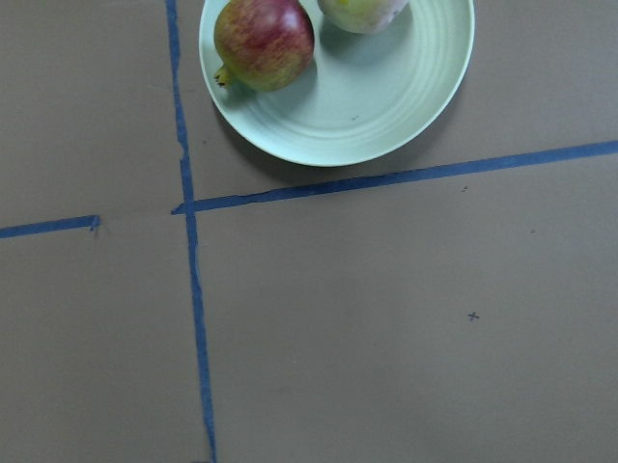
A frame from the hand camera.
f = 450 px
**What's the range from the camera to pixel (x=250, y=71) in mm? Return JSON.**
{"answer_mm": 345}

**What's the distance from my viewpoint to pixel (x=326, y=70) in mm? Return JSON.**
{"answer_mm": 395}

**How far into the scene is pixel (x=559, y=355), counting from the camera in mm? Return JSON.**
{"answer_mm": 368}

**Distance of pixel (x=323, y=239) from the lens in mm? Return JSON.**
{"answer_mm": 397}

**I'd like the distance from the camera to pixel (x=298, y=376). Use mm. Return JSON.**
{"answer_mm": 395}

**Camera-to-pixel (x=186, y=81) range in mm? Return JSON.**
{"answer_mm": 419}

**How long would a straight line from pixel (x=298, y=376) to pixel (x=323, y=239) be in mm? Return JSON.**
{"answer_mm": 123}

